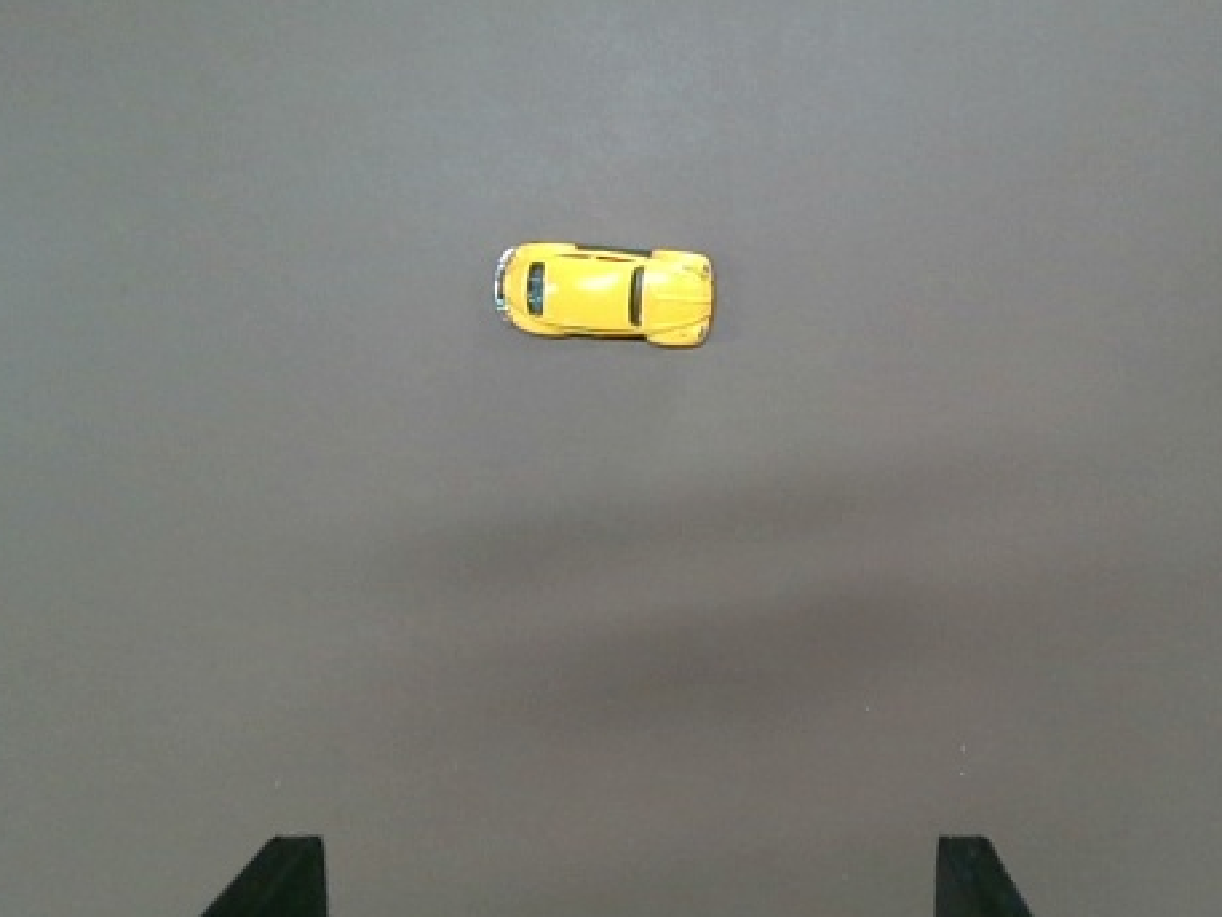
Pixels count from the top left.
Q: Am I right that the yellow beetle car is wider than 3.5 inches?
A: no
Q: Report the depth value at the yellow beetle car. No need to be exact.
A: 20 inches
